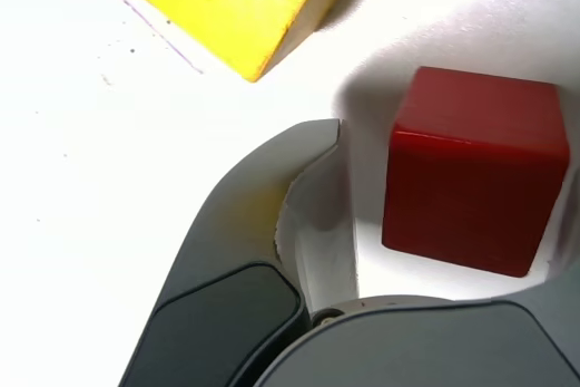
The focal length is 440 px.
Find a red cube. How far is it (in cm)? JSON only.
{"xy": [475, 170], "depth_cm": 9.9}
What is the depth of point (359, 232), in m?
0.180
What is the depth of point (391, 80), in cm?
13.9
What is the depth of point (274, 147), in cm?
10.6
